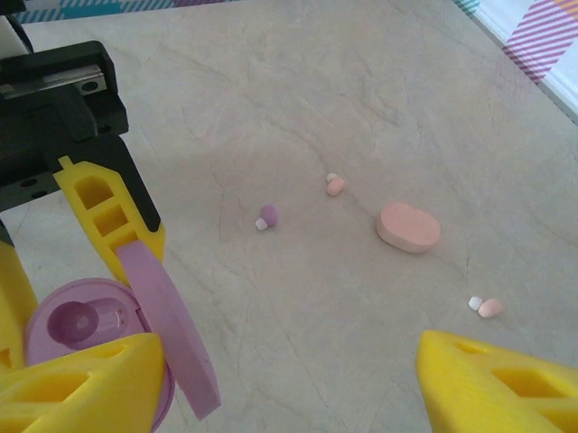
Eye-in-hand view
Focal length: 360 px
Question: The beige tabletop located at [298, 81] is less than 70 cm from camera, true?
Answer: Yes.

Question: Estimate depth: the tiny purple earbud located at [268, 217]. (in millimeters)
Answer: 359 mm.

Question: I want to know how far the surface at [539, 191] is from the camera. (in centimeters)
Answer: 40.3 cm.

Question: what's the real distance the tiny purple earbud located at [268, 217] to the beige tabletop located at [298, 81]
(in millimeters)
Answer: 222 mm.

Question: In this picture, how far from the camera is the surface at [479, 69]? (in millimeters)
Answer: 517 mm.

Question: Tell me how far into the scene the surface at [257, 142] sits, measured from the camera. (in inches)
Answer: 16.4 in.

